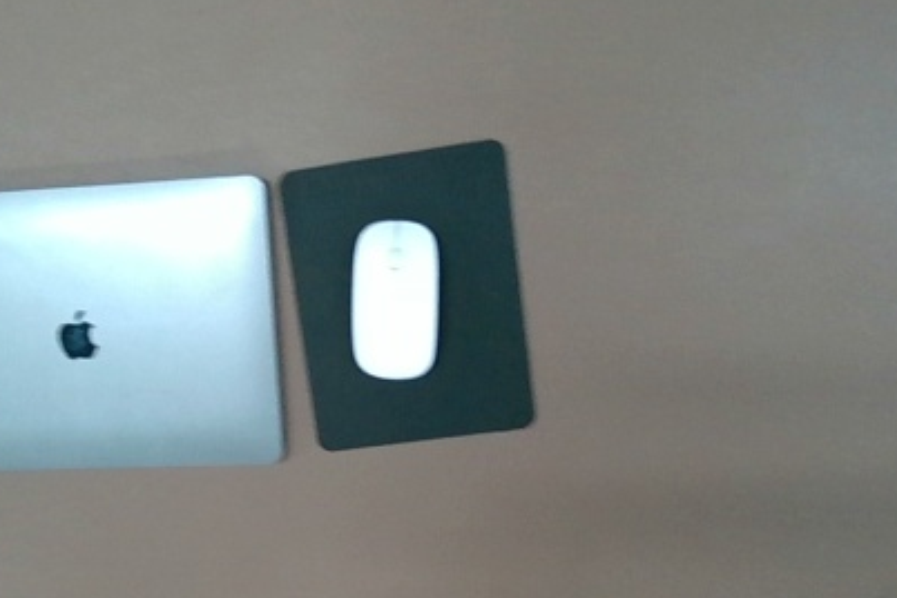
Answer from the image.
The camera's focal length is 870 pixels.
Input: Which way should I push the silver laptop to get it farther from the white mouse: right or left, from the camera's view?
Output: left
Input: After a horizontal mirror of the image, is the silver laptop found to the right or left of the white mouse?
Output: right
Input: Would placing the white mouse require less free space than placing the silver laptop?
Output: yes
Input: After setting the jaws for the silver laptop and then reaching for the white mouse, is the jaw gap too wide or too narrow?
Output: too wide
